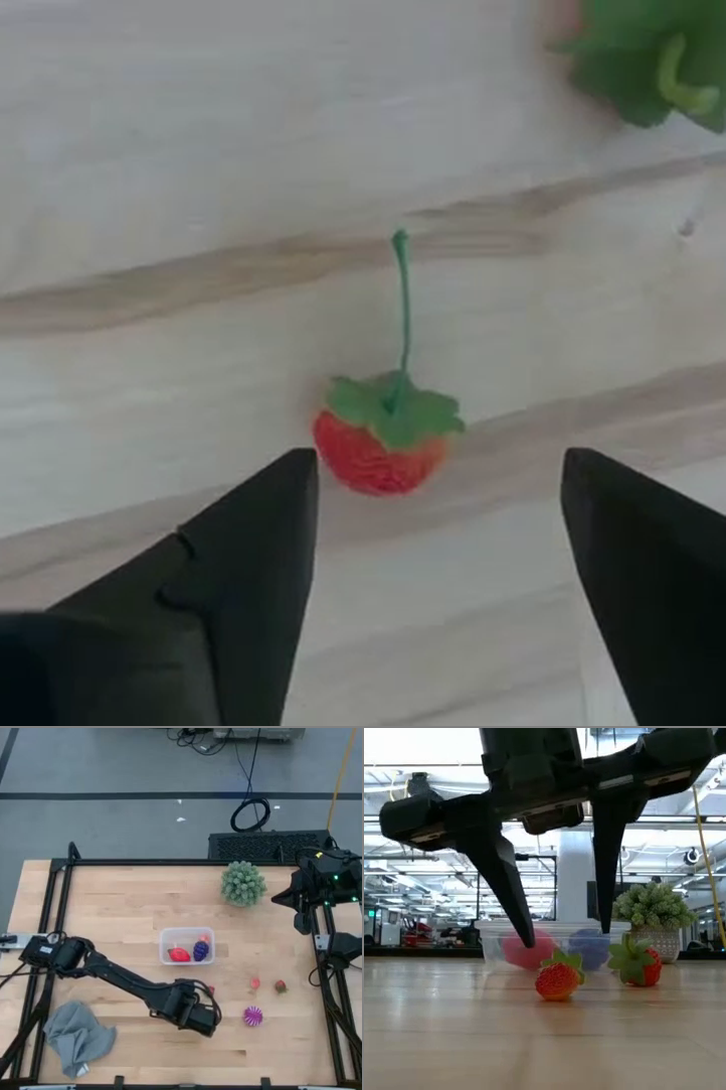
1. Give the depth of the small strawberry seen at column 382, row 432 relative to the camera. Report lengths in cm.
12.5 cm
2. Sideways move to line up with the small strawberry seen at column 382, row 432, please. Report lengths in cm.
Left by 1.1 cm
